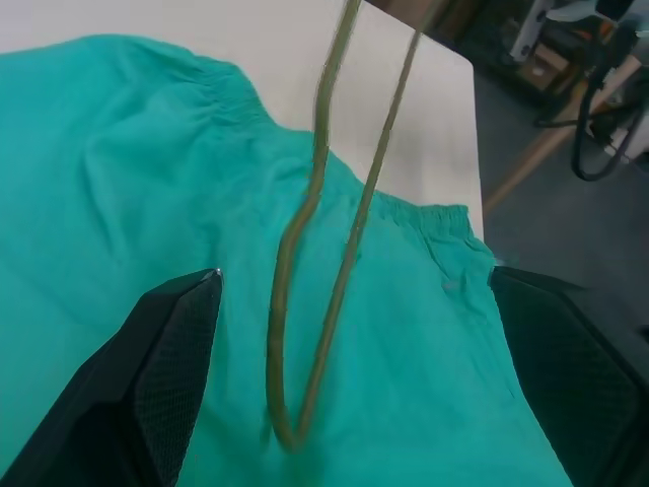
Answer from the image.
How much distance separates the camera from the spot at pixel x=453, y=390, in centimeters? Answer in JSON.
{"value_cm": 20}
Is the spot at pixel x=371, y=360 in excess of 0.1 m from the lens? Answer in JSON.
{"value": true}
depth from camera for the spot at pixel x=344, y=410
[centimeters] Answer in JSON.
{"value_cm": 18}
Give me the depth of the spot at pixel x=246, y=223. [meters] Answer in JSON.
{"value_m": 0.21}
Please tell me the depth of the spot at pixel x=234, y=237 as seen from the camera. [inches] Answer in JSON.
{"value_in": 8}
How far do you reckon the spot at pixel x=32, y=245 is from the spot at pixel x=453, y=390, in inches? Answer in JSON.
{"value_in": 8}
